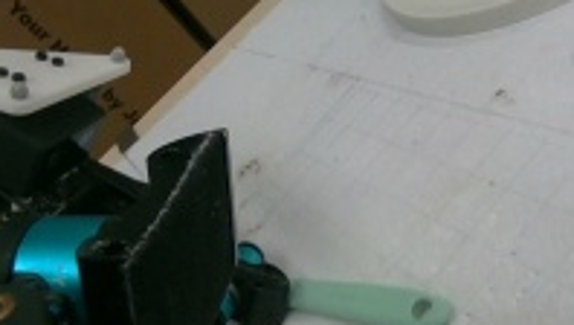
**please estimate depth for the surface at (462, 280)**
8.4 in

**The surface at (42, 59) vs the surface at (172, 100): is the first one nearer the camera? Reply YES or NO.**
YES

**Say how far the surface at (172, 100) is from the surface at (42, 59).**
12.7 in

